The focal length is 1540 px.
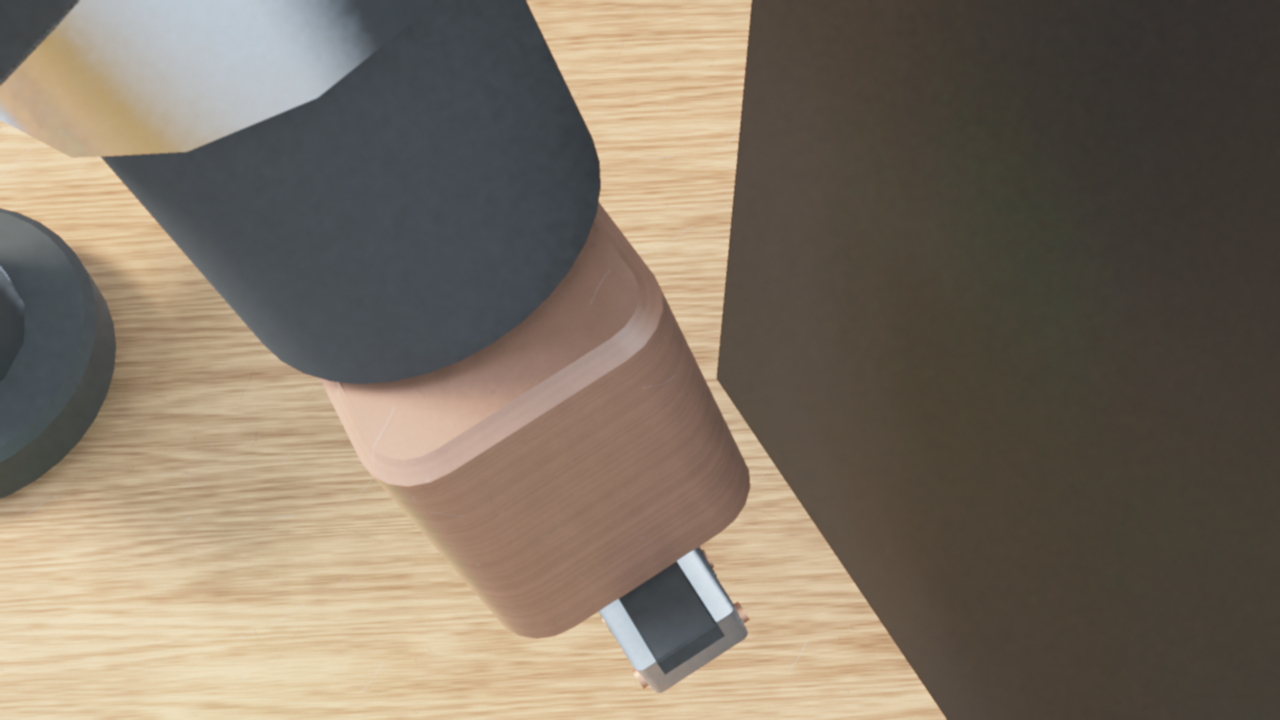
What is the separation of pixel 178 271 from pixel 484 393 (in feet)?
1.64

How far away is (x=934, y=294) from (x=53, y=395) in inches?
17.03

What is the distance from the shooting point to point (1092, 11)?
23.4 centimetres

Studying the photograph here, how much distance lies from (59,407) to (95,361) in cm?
2.7

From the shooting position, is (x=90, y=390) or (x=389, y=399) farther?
(x=90, y=390)

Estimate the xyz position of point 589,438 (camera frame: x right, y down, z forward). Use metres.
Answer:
(-0.008, 0.013, 0.248)

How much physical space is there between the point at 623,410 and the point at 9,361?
0.47 m

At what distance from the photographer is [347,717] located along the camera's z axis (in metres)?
0.61

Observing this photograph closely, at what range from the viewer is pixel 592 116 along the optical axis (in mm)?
741

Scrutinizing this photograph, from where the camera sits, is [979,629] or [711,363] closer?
[979,629]

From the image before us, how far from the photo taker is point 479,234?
0.23 metres

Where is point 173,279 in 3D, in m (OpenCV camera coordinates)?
(-0.213, -0.037, 0.702)

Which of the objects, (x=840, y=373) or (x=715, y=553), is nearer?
(x=840, y=373)

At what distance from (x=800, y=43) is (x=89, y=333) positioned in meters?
0.42

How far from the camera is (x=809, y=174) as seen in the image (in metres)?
0.36

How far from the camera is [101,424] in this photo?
2.198ft

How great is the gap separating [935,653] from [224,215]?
0.30 m

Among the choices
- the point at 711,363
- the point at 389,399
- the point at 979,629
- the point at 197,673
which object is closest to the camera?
the point at 389,399

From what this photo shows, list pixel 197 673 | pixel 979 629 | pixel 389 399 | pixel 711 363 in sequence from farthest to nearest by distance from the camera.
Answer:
pixel 711 363
pixel 197 673
pixel 979 629
pixel 389 399

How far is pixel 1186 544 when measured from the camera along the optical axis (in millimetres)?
286

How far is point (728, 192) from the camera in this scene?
0.72 m

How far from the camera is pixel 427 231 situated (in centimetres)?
22.1

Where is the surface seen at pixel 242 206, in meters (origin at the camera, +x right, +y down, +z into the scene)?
(-0.054, -0.021, 0.210)
